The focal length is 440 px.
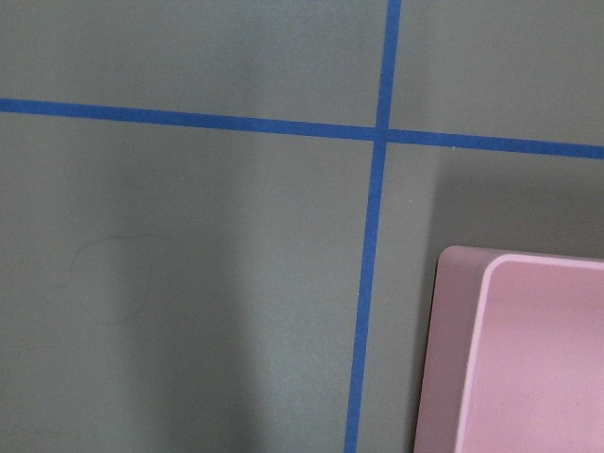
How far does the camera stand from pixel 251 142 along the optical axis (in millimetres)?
331

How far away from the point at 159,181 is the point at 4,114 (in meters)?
0.125

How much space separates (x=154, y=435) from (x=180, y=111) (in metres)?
0.257

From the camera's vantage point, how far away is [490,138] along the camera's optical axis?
1.098ft

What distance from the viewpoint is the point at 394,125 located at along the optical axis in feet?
1.091

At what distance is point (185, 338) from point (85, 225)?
11.7cm

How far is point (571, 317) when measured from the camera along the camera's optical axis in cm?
34.8

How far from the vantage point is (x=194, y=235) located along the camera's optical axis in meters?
0.337

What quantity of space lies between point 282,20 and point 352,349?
0.848 ft

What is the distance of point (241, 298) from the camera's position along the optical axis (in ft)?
1.123

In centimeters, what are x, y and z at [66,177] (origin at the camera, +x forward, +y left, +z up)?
(33.1, 18.0, 3.6)

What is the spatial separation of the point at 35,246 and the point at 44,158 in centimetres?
6.9

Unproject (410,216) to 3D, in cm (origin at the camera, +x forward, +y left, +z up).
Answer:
(33.9, -8.3, 0.7)

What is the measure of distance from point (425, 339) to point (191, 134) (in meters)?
0.243

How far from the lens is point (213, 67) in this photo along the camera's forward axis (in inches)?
12.83

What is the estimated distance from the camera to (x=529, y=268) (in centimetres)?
34.2

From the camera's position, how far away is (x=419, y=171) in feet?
1.103

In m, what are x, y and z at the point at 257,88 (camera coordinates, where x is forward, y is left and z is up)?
(0.328, 0.035, 0.103)
